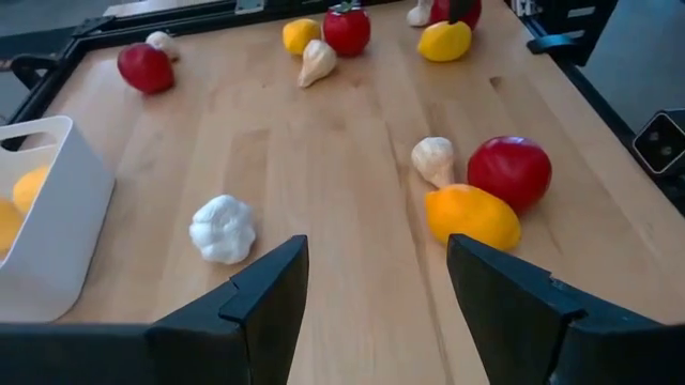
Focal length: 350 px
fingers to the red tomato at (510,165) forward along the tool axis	18.2 centimeters.
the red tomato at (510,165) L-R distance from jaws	12.6 centimeters to the right.
